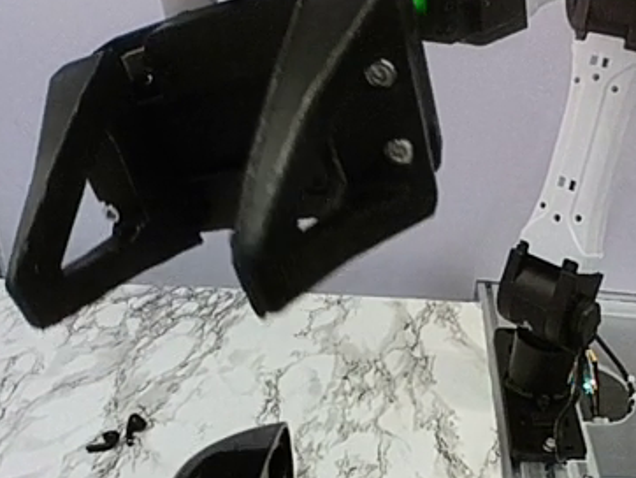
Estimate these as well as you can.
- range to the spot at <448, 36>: 9.9 inches
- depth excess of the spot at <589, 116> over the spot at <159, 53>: 10.6 inches
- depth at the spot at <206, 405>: 21.0 inches
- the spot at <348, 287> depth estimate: 30.1 inches
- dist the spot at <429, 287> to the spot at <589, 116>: 14.5 inches
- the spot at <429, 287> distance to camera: 29.6 inches
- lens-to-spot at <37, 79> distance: 28.7 inches
